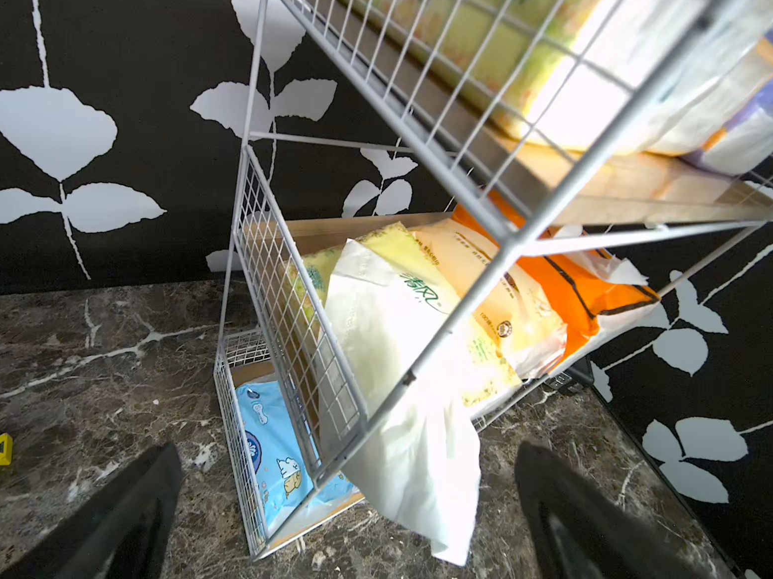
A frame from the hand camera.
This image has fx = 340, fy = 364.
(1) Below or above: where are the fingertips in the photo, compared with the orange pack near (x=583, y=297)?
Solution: Below.
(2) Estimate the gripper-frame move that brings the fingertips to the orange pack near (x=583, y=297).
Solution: 172 millimeters right; 42 millimeters down; 153 millimeters forward.
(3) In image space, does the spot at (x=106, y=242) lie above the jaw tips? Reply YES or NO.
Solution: YES.
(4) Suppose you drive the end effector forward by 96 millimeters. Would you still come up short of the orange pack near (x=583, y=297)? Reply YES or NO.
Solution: YES.
